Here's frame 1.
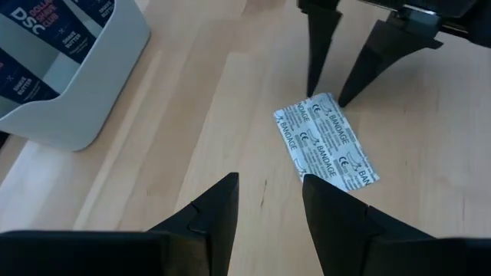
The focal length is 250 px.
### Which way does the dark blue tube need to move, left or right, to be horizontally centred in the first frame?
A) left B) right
B)

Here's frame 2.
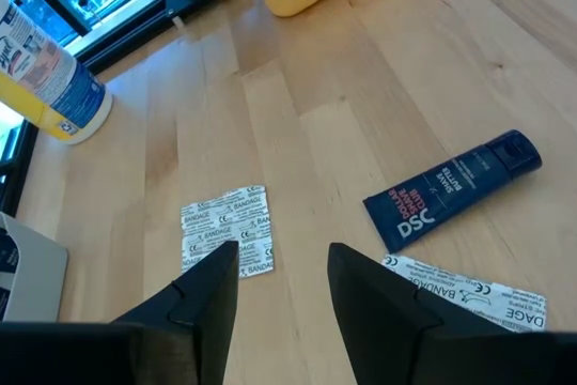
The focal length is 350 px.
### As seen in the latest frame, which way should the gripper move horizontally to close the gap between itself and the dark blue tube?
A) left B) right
B)

